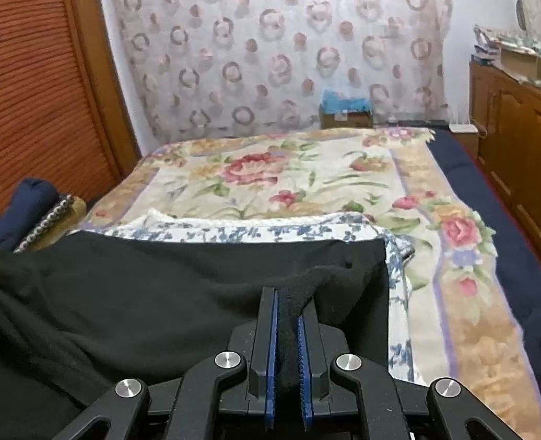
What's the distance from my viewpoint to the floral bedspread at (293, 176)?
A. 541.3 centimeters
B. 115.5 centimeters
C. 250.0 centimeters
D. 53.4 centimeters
B
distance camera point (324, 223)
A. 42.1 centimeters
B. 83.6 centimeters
A
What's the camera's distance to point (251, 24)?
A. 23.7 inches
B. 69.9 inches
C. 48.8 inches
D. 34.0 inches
B
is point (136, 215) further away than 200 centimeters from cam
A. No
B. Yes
A
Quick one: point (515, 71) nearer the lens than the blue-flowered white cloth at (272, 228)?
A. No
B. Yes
A
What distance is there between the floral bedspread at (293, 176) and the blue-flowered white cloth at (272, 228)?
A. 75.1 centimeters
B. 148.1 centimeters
A
